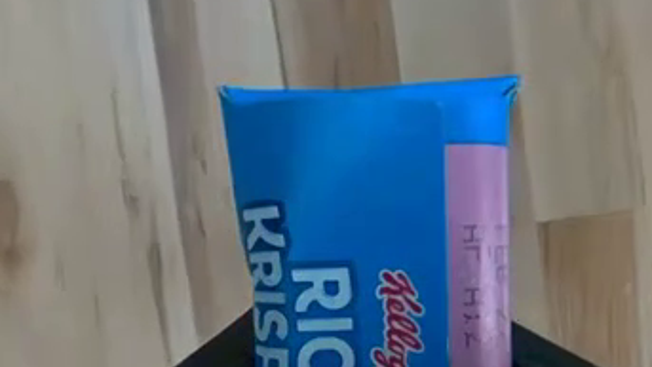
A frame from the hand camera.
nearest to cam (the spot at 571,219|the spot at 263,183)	spot at 263,183
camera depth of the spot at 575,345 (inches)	9.2
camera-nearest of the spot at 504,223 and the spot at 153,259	spot at 504,223
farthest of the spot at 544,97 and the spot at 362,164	spot at 544,97
